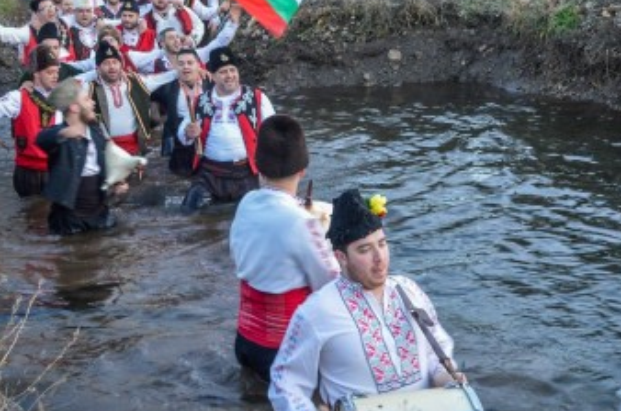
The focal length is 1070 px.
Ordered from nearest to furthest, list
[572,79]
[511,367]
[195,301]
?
[511,367] < [195,301] < [572,79]

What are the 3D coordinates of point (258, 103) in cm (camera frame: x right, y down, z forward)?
(-52, -101, 1062)

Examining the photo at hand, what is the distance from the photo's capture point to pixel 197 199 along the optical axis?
36.2 ft

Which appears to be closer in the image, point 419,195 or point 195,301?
point 195,301

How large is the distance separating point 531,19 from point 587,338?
9709 mm

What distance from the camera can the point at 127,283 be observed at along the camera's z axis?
9181 millimetres

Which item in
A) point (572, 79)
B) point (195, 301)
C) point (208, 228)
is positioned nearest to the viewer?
point (195, 301)

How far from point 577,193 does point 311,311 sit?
638 cm

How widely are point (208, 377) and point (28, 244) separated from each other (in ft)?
12.3

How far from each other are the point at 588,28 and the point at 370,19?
4127 mm

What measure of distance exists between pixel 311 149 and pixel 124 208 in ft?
9.93

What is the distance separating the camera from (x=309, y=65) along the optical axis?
1814cm

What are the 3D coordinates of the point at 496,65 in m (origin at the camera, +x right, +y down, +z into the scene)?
(2.89, -2.17, 16.60)

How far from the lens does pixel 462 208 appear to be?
1059cm

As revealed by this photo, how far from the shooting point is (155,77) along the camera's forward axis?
13.2 metres

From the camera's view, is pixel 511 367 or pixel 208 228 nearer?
pixel 511 367

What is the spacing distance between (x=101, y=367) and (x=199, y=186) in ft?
12.7

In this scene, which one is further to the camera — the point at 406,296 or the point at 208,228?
the point at 208,228

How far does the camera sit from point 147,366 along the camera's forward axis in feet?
24.5

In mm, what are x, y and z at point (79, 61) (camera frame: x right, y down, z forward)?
(-3012, -1884, 14105)

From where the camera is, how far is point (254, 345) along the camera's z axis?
6199 mm

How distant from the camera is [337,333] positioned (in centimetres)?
493

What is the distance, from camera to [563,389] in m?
6.69
